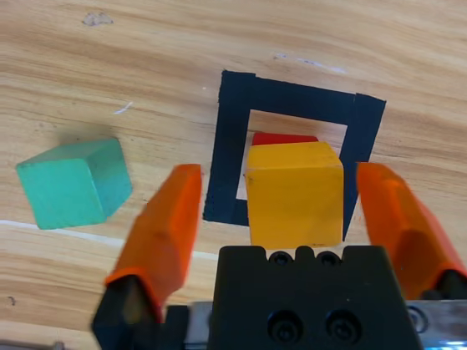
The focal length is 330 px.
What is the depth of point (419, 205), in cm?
11.5
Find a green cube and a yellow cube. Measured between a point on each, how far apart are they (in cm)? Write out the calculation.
Green cube: at (75, 183), depth ≈ 17.7 cm
Yellow cube: at (294, 179), depth ≈ 13.4 cm
Gap in the image plane ≈ 11.6 cm
Depth gap = 17.7 − 13.4 = 4.3 cm
Total distance = √(gap in the image plane² + depth gap²) = √(11.6² + 4.3²) = 12.4 cm
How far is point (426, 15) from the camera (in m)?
0.188
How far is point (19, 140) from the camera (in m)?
0.212
